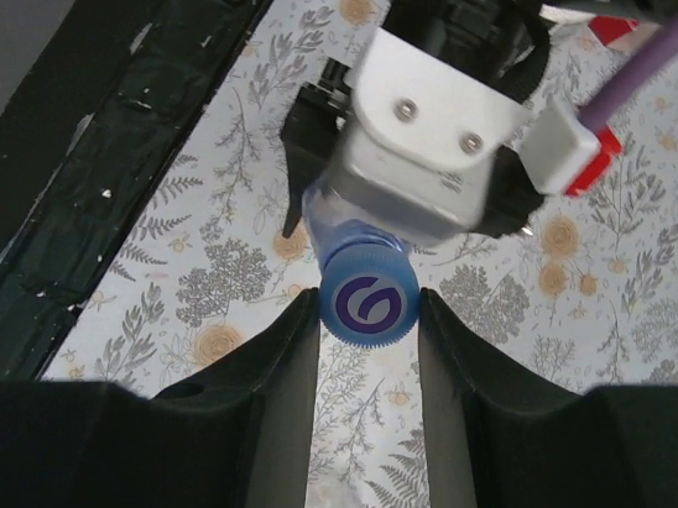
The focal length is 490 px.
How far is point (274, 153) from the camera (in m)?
0.413
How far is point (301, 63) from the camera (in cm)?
41.8
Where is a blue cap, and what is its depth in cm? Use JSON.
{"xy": [370, 286], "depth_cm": 13.8}
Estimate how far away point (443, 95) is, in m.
0.131
